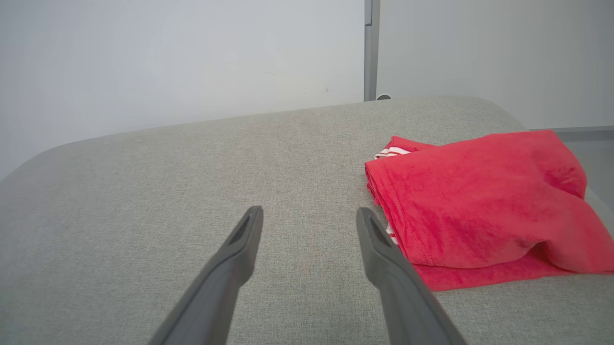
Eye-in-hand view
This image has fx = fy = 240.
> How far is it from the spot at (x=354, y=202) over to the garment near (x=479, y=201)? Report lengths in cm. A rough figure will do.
12
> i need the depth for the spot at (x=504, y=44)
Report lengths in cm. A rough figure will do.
62
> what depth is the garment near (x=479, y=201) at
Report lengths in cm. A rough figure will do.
20
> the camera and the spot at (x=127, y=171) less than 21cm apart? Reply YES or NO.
NO.
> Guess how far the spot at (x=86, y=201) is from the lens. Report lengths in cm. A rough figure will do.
35
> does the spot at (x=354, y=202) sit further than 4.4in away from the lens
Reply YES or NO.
YES.
